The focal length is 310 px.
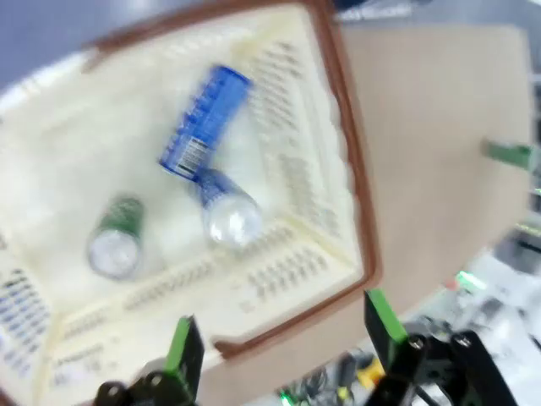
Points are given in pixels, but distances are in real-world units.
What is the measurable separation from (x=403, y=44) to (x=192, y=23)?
1.455 feet

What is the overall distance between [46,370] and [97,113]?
0.996 feet

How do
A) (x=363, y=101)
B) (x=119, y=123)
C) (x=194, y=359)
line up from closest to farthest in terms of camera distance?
(x=194, y=359), (x=119, y=123), (x=363, y=101)

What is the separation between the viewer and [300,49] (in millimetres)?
215

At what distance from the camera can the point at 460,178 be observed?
2.089 ft

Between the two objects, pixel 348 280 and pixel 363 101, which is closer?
pixel 348 280

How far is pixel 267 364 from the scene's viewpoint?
530 millimetres

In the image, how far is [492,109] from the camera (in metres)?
0.63

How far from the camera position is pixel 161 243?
388mm

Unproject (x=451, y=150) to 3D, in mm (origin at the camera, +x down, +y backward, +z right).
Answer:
(-132, -590, 417)

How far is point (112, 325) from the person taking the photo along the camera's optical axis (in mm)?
305

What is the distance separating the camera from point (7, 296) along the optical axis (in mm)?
256

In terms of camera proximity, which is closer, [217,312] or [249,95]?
[217,312]

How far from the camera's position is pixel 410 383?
0.08 meters

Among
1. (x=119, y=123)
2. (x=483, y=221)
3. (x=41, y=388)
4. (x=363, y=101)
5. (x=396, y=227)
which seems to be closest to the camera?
(x=41, y=388)

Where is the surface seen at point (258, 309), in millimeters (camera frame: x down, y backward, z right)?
(92, -270, -7)

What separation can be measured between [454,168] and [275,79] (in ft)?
1.78

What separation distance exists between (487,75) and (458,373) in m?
0.82

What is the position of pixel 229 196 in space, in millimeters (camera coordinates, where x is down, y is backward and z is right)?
(-12, -274, -32)

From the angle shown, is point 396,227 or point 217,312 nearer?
point 217,312

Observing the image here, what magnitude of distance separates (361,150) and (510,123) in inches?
34.31

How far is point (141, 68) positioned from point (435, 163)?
573 mm

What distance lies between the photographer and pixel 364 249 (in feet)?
0.84
